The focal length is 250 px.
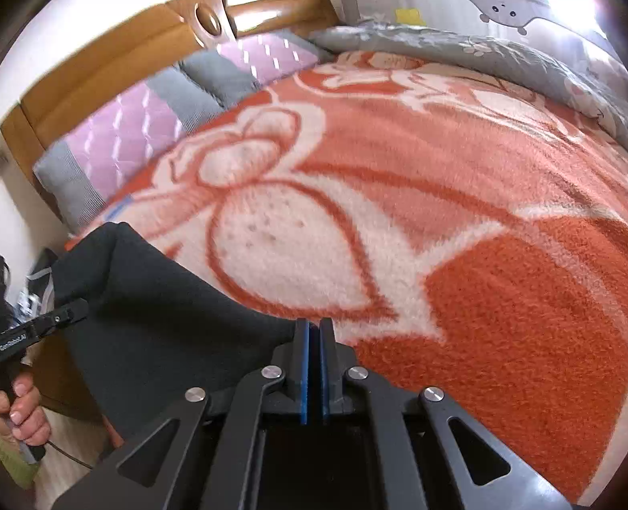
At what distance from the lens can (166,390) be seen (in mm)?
119

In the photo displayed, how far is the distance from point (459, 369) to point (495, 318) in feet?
0.165

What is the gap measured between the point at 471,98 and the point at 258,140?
470 millimetres

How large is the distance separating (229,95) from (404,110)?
1.915 feet

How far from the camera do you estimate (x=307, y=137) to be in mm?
374

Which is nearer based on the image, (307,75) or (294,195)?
(294,195)

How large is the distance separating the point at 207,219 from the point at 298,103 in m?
0.383

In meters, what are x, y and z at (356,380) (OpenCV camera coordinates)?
(0.014, 0.040, 0.071)

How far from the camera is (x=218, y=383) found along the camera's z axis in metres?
0.119

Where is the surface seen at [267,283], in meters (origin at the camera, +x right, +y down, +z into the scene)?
(-0.043, 0.026, 0.223)

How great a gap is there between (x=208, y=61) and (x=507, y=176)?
3.101 ft

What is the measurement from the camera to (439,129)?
1.025ft

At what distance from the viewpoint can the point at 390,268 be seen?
0.656 feet

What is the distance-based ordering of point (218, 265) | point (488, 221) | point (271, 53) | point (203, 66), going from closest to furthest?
point (488, 221)
point (218, 265)
point (203, 66)
point (271, 53)

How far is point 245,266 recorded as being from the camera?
240 mm

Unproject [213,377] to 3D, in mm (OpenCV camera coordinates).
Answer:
(-58, 70, 122)

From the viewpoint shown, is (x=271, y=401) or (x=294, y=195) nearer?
(x=271, y=401)

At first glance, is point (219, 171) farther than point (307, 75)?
No

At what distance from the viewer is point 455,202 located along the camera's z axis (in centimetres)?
22.3

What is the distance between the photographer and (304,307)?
0.652 ft

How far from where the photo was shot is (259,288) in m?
0.221

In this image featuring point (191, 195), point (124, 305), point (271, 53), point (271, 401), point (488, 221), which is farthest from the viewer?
point (271, 53)

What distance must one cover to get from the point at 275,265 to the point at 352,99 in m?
0.423
